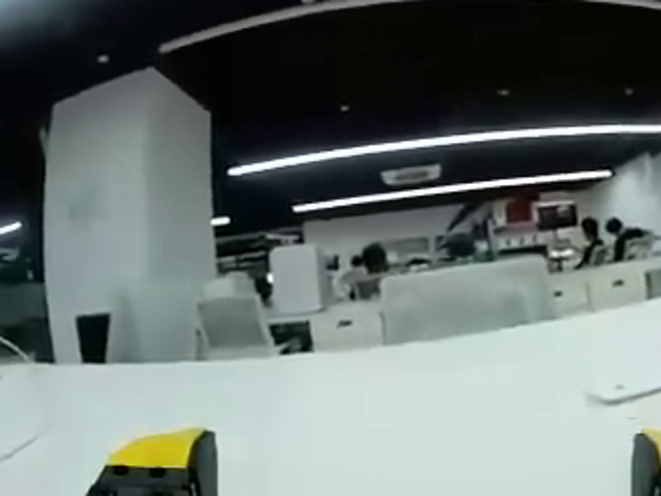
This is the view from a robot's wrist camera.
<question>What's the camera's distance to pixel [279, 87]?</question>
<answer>I'd estimate 370 centimeters.</answer>
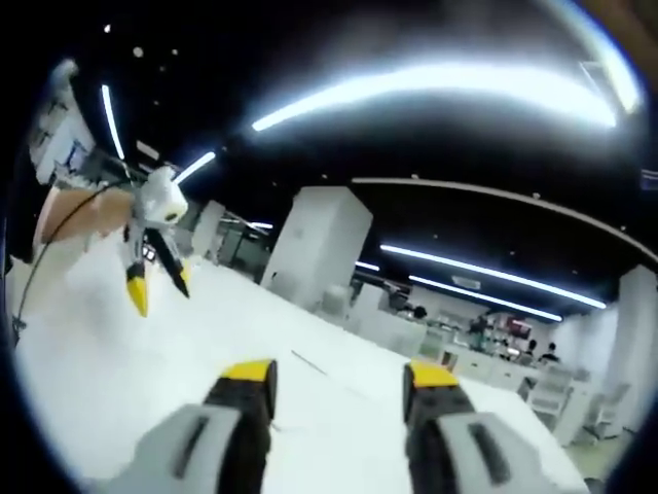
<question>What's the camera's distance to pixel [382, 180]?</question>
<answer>I'd estimate 299 centimeters.</answer>
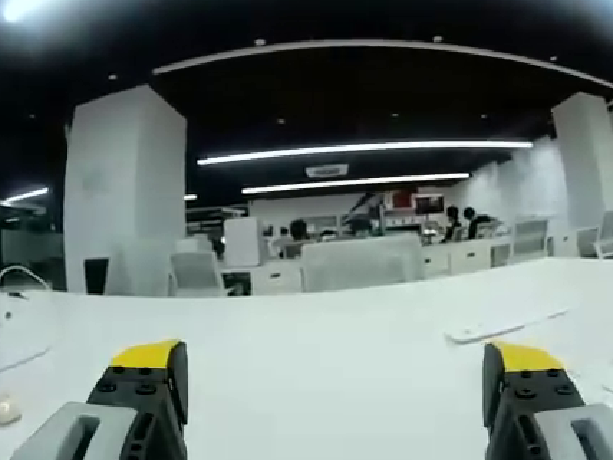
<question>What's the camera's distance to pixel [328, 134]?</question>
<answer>I'd estimate 437 centimeters.</answer>
